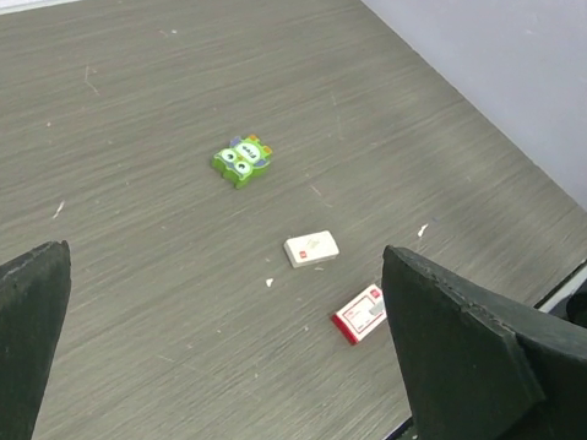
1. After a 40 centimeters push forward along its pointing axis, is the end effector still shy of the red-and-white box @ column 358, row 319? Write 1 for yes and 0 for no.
0
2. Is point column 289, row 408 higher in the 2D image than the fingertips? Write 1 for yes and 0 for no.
0.
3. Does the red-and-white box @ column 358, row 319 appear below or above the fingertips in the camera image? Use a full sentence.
In the camera image, the red-and-white box @ column 358, row 319 is below the fingertips.
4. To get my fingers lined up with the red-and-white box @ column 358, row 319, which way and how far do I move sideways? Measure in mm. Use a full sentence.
The lateral offset of the red-and-white box @ column 358, row 319 from the gripper fingertips is 135 millimeters right.
